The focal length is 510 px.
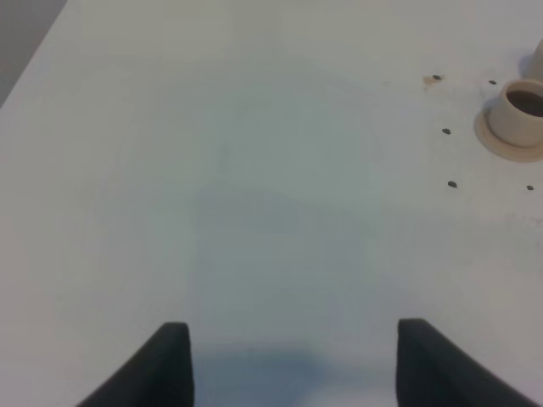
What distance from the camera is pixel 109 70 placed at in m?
0.486

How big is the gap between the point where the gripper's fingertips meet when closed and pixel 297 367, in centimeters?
22.0

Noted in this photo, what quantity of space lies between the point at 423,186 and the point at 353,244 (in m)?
0.087

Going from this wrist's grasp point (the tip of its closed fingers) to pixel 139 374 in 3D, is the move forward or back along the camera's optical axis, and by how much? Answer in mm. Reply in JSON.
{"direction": "back", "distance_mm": 31}

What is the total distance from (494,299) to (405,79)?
9.29 inches

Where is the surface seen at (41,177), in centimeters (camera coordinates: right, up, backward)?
(-18.5, 2.3, -40.9)

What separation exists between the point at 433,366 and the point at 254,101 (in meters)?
0.404

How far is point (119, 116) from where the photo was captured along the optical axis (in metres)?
0.454

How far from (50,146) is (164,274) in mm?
159

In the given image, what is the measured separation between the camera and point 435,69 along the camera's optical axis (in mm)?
515

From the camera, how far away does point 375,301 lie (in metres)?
0.362

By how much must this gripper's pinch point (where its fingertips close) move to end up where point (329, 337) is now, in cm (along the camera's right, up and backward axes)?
(3.2, -5.7, -22.1)

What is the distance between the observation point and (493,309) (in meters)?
0.363

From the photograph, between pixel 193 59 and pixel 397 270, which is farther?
pixel 193 59

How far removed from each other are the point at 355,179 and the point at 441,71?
0.566 feet

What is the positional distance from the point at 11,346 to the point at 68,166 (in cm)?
15.0

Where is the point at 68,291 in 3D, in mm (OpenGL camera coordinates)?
(-141, -57, -352)

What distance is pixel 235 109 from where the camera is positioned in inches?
18.39

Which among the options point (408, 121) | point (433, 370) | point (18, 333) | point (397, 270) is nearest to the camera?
point (433, 370)

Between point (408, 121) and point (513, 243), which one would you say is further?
point (408, 121)

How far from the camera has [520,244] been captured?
0.397m

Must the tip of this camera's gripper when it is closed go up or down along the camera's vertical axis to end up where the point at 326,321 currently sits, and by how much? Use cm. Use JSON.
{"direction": "down", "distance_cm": 4.8}

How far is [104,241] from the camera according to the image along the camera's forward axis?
1.240 ft

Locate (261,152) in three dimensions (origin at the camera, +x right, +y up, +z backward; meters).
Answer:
(-0.012, 0.047, -0.438)

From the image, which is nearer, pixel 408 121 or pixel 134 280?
pixel 134 280

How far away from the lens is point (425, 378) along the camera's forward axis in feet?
0.300

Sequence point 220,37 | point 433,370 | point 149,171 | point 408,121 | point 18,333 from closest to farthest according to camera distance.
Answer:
point 433,370 < point 18,333 < point 149,171 < point 408,121 < point 220,37
